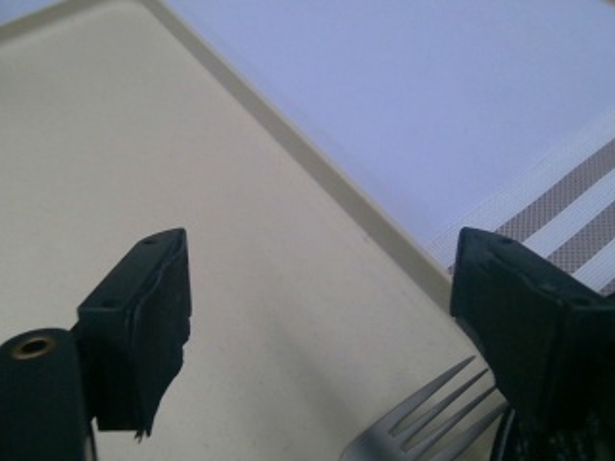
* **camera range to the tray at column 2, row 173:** 22 centimeters
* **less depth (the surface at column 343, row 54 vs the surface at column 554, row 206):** The surface at column 554, row 206
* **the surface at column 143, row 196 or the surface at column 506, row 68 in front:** The surface at column 143, row 196
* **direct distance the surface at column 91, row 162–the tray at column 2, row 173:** 5 centimeters
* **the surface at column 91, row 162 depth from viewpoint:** 22 centimeters
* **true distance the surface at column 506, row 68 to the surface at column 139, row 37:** 24 centimeters
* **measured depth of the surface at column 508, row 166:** 22 centimeters
